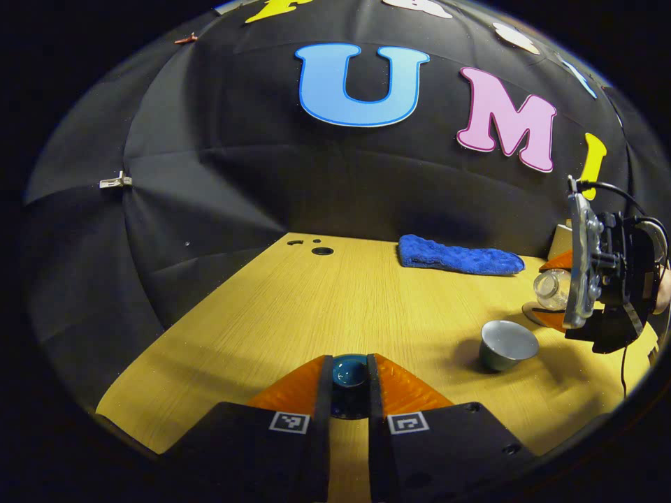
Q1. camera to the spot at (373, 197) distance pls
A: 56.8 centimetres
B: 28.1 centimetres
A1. A

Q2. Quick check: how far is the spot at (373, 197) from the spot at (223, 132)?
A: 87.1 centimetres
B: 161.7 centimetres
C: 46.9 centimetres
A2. C

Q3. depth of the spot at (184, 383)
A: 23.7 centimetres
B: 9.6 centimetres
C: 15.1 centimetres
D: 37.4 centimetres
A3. C

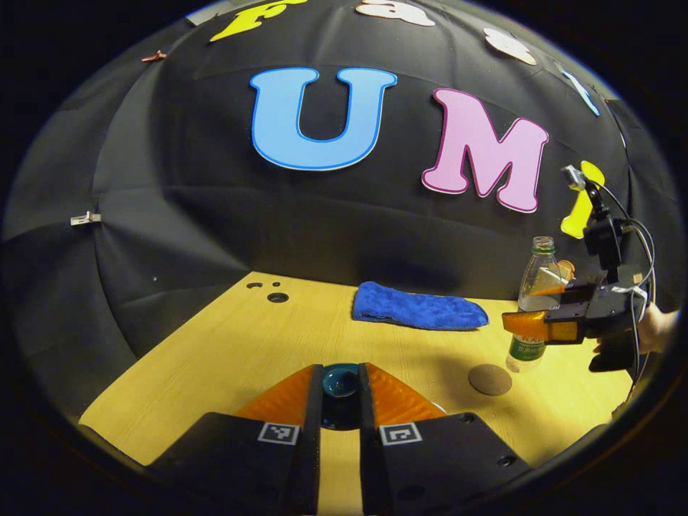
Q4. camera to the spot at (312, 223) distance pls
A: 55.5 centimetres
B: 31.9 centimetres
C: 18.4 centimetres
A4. A

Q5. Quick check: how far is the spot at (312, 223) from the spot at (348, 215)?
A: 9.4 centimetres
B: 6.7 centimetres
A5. A

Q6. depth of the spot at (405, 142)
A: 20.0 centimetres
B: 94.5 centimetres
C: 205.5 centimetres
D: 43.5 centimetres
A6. D

